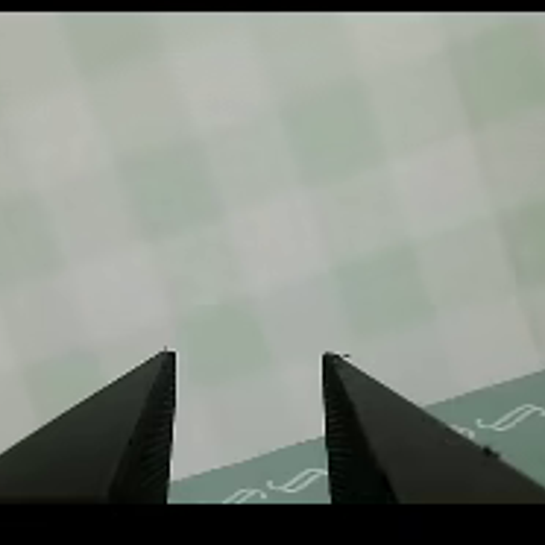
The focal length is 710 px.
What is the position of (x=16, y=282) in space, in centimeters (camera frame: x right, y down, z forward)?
(-12.0, 0.5, 32.6)

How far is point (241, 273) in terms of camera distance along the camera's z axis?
324mm

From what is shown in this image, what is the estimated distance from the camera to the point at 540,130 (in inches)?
12.28

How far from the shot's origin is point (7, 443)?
1.118 feet

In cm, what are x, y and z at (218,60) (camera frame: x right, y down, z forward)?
(-2.4, -9.3, 30.8)

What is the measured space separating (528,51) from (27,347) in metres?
0.263

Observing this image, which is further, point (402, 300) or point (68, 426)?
point (402, 300)

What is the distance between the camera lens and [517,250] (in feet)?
1.051

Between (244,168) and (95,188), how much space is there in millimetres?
69

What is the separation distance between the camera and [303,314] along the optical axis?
0.327 metres

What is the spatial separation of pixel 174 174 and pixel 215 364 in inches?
3.58

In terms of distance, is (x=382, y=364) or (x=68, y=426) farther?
(x=382, y=364)

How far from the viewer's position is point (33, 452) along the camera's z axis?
2.97 inches

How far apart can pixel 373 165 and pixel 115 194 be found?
11.7 cm

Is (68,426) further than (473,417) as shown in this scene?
No

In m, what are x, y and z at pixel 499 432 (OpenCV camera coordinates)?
(0.107, 0.076, 0.335)

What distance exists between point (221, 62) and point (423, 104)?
9.1 centimetres

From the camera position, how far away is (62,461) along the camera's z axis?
2.89 inches

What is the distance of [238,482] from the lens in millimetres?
343

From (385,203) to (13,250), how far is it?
0.172 metres

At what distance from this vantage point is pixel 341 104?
1.019 ft
